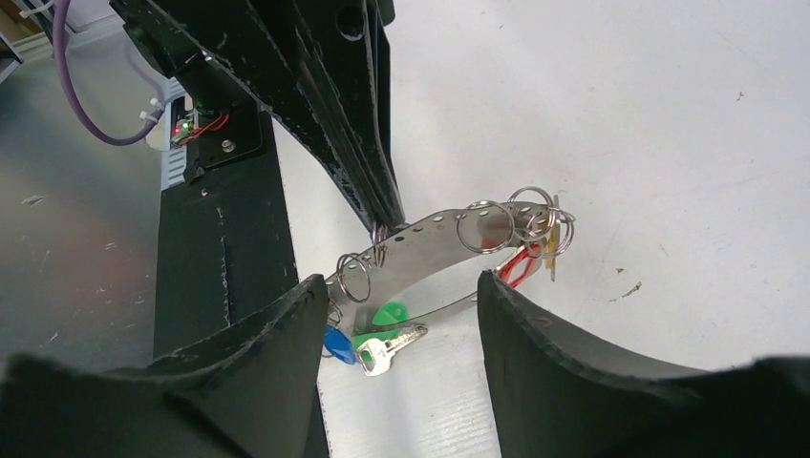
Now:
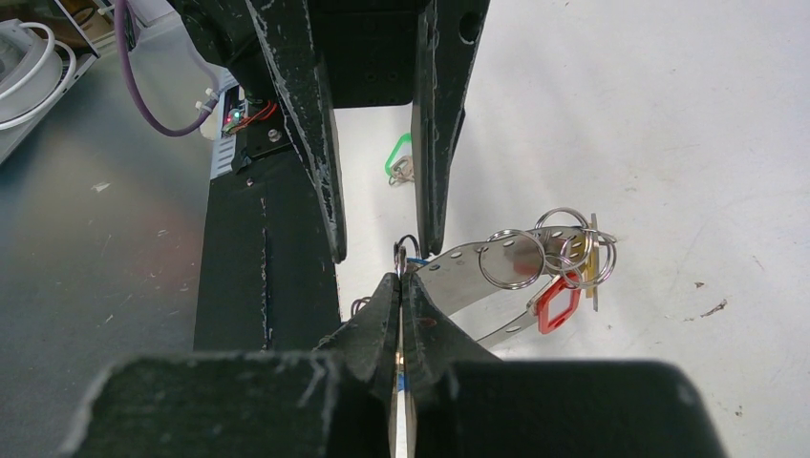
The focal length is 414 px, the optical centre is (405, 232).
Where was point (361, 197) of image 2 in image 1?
[319, 204]
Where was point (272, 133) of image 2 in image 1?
[226, 143]
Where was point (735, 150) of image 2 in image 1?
[642, 156]
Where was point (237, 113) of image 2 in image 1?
[185, 123]
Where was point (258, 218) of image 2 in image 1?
[215, 228]
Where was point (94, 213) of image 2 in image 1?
[27, 228]
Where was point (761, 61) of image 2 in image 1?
[659, 83]
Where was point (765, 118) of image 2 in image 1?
[664, 130]
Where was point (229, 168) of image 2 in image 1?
[181, 179]
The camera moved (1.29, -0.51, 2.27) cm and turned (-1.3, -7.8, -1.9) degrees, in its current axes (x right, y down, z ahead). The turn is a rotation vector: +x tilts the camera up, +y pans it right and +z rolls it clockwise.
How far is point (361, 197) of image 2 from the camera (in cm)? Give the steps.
In image 1: (319, 204)
Lens distortion: small
Without the rotation = (319, 204) rotated by (1.3, 7.8, 1.9) degrees = (378, 193)
Parallax in x = 378 − 361 = 17 px
Pixels from centre = 378 − 405 = -27 px
Depth = (focal length × move right − pixels from centre × move ahead) / parallax = (414 × 1.29 − (-27) × 2.27) / 17 = (534.06 − (-61.29)) / 17 = 595.35 / 17 = 35.0 cm
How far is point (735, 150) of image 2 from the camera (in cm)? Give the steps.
In image 1: (642, 156)
Lens distortion: small
Without the rotation = (642, 156) rotated by (1.3, 7.8, 1.9) degrees = (728, 148)
Parallax in x = 728 − 735 = -7 px, too small to triangulate
Depth ≈ 28.1 cm
